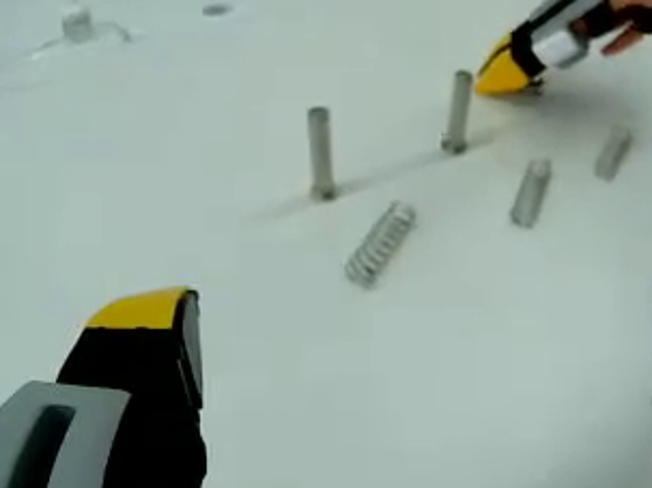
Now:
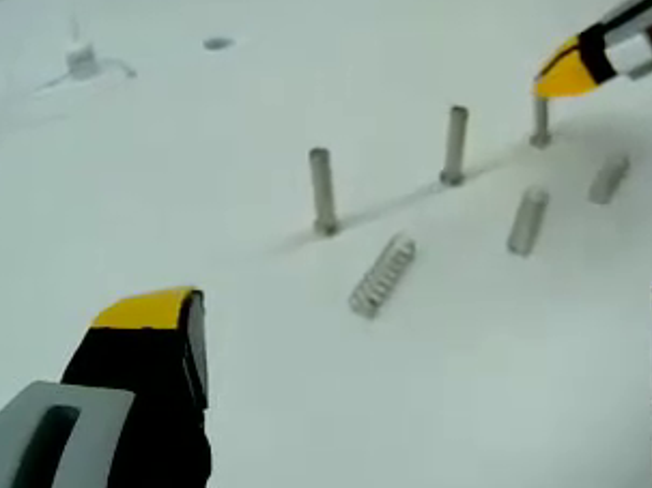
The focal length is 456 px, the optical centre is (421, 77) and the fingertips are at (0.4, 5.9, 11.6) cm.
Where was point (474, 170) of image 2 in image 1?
[477, 138]
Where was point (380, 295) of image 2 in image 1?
[378, 264]
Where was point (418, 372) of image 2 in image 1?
[416, 346]
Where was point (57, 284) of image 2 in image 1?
[48, 252]
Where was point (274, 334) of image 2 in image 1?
[267, 302]
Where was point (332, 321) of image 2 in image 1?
[327, 289]
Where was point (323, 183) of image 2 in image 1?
[321, 146]
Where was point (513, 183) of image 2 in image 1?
[516, 153]
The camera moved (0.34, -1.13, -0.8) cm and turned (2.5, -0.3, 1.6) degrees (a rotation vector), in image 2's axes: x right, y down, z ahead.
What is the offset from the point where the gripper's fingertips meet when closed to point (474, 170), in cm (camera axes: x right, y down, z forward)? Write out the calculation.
Match in image 1: (477, 138)
Lens distortion: too large to triangulate
Estimated depth ≈ 33.0 cm
Right of the camera ≈ 3.9 cm
Down from the camera ≈ 6.9 cm
Offset = (right, down, depth) − fingertips = (3.9, 6.9, 33.0) − (0.4, 5.9, 11.6) = (3.5, 1.0, 21.4) cm
Is that point where the fingertips would close? no
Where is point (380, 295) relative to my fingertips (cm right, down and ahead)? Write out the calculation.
Match in image 1: (378, 264)
Lens distortion: too large to triangulate
Estimated depth ≈ 22.2 cm
Right of the camera ≈ -2.2 cm
Down from the camera ≈ 11.6 cm
Offset = (right, down, depth) − fingertips = (-2.2, 11.6, 22.2) − (0.4, 5.9, 11.6) = (-2.6, 5.7, 10.6) cm
Is that point where the fingertips would close? no
